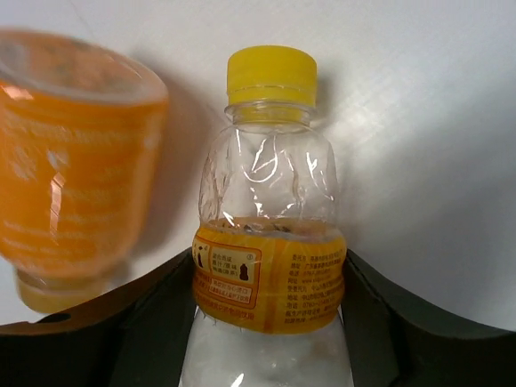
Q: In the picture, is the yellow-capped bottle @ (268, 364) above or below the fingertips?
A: below
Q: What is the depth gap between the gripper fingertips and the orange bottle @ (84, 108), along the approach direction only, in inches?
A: 0.6 in
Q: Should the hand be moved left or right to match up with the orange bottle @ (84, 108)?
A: left
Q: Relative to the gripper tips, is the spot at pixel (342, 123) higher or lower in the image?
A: higher
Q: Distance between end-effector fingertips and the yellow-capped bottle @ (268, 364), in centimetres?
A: 4.9 cm
